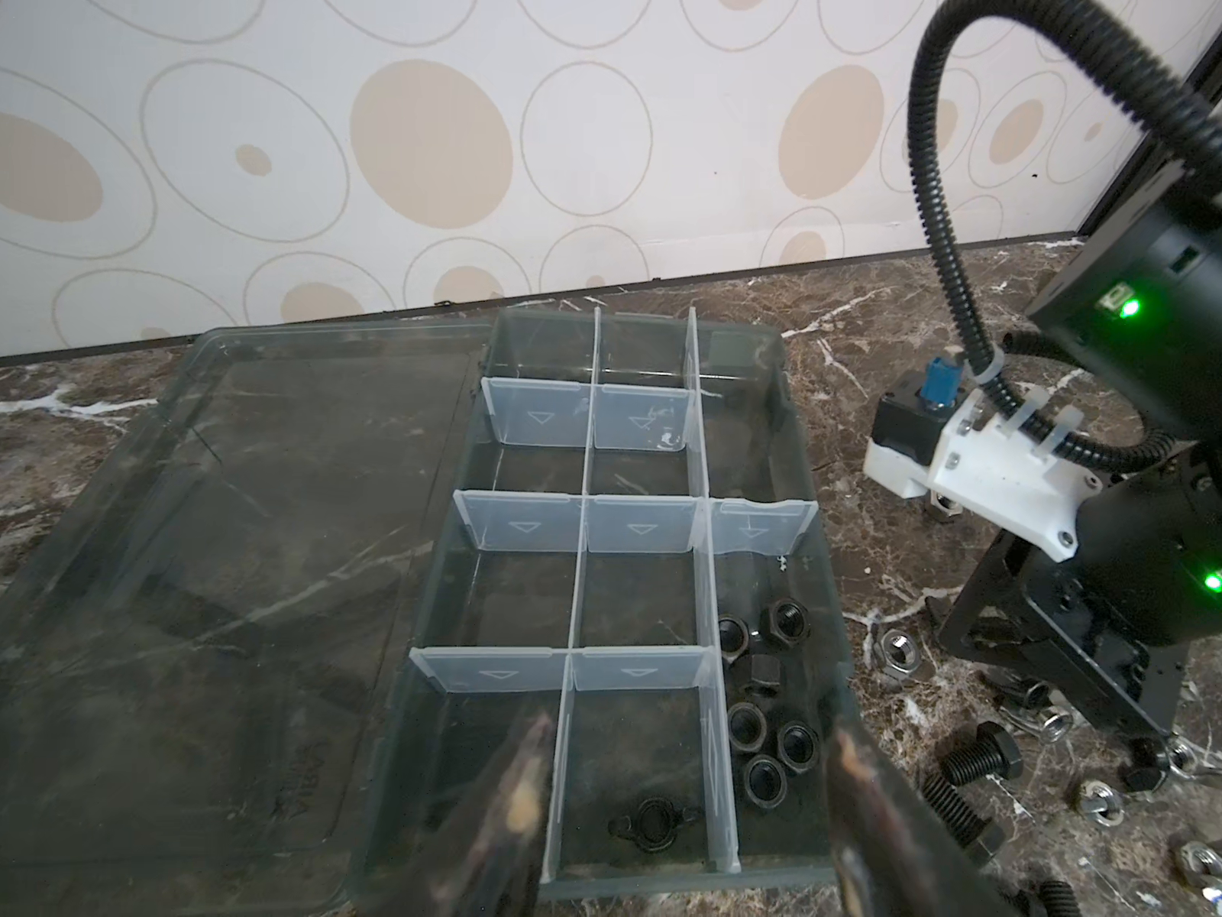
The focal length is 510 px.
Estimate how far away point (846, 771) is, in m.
0.079
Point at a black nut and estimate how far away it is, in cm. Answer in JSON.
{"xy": [787, 622], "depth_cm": 28.4}
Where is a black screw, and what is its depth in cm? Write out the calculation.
Pixel: (991, 756)
Opposite edges: (944, 756), (1018, 748)
Size in pixels = √((1018 - 944)² + (756 - 748)²) = 74 px
True size ≈ 3.4 cm
Depth = focal length × true size / size in pixels = 510 × 3.4 / 74 = 23.4 cm
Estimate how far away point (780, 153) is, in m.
0.467
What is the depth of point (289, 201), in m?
0.361
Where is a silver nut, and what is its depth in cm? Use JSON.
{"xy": [1098, 800], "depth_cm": 24.8}
